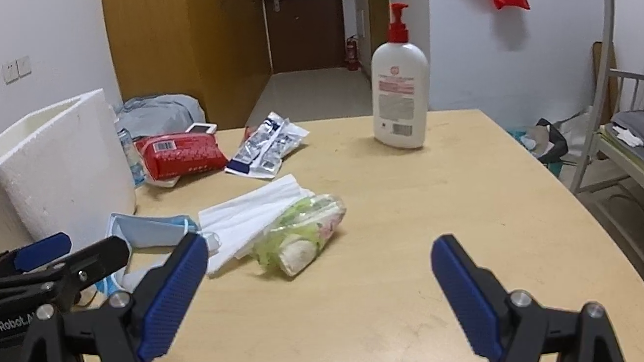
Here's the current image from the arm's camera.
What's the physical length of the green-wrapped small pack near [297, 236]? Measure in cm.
9.3 cm.
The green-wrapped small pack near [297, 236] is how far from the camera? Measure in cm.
24.6 cm.
